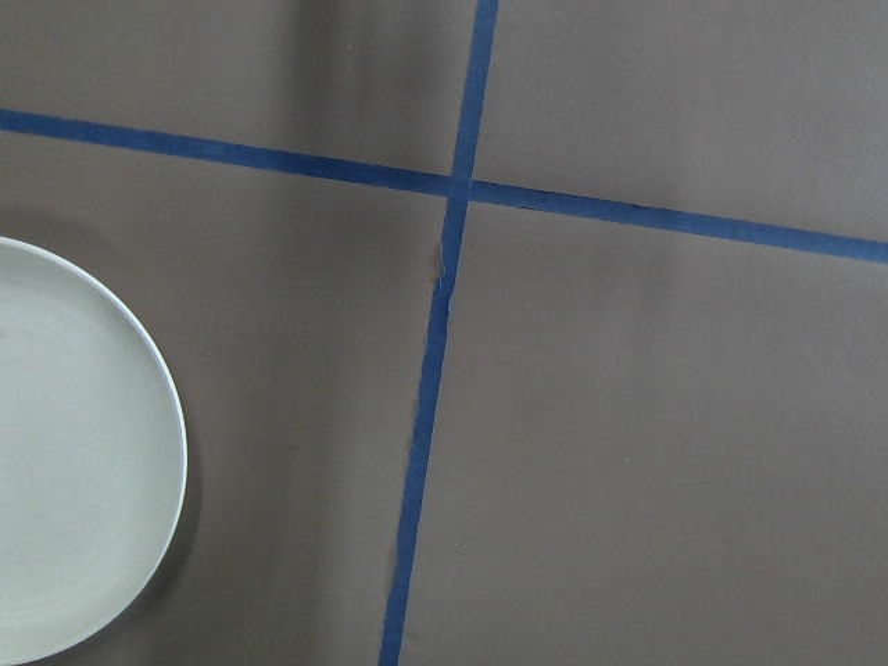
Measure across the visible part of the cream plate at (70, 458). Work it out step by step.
True size ≈ 17.0 cm
Opposite edges: (93, 278), (93, 634)
Size in the image = 634 - 278 = 356 px
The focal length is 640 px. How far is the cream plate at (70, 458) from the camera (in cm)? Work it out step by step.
Depth = focal length × true size / size in the image = 640 × 17.0 / 356 = 30.6 cm
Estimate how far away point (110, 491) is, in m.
0.32
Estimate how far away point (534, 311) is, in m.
0.32
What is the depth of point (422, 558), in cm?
32.6
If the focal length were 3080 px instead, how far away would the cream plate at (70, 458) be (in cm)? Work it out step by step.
Depth = focal length × true size / size in the image = 3080 × 17.0 / 356 = 147.1 cm
